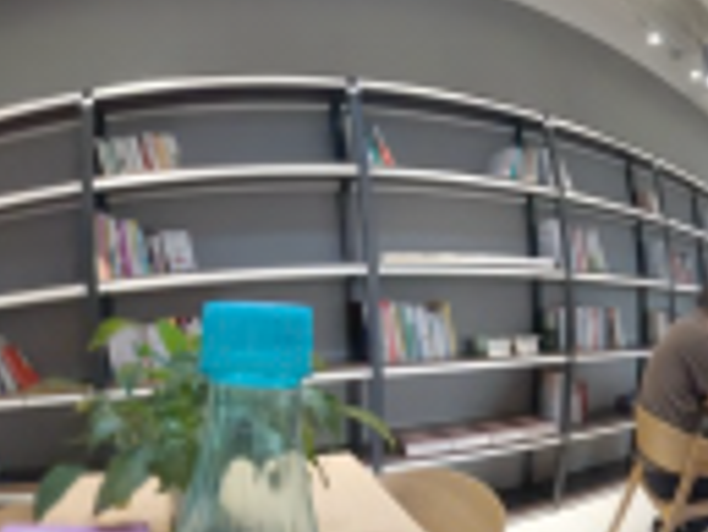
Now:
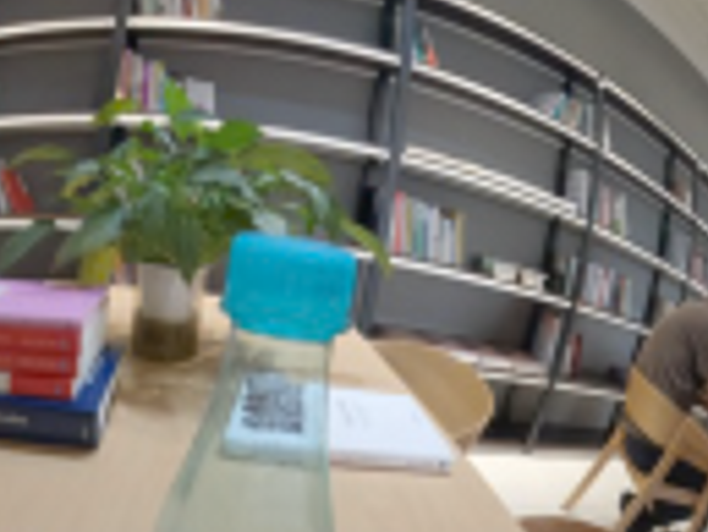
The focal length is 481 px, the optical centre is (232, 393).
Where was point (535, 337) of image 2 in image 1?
[540, 398]
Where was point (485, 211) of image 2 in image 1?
[468, 293]
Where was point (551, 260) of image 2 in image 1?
[540, 318]
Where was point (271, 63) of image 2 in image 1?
[237, 198]
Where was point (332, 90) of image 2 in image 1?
[299, 213]
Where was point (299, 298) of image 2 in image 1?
moved
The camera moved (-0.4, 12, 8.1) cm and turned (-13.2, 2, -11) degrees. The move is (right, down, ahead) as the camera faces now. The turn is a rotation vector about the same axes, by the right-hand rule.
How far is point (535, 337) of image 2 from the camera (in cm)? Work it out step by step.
In image 1: (540, 398)
Lens distortion: too large to triangulate
Depth by eye ≈ 214.9 cm
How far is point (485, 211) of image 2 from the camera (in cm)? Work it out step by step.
In image 1: (468, 293)
Lens distortion: too large to triangulate
Depth by eye ≈ 193.6 cm
